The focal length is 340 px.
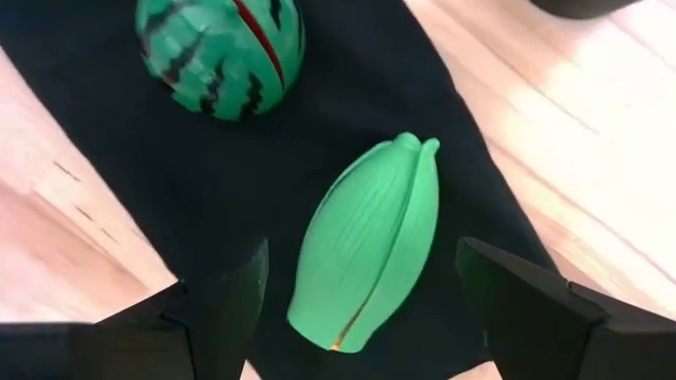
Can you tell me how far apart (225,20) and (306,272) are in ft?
0.329

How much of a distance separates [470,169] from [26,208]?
211mm

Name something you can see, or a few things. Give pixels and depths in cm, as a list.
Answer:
- black mat [349, 116]: 16.3 cm

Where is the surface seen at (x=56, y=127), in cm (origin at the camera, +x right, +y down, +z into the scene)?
(-13.2, -3.1, 16.1)

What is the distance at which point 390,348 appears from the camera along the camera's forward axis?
165 mm

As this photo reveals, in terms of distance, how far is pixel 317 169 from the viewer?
16.3 centimetres

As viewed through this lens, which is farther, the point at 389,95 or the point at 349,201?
the point at 389,95

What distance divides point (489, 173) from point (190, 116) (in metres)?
0.146

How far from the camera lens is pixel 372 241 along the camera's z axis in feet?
0.422

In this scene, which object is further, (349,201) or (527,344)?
(349,201)

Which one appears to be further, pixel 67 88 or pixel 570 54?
pixel 570 54

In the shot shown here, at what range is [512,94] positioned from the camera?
0.571 ft

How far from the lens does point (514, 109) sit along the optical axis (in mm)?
174

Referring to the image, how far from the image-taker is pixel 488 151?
17.2 cm

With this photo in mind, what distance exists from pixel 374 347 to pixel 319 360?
2.7 cm

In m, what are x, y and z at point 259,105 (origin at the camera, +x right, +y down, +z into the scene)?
(-0.032, -0.037, 0.143)

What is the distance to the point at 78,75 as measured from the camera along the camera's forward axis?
156 millimetres

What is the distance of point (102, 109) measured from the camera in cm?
15.7
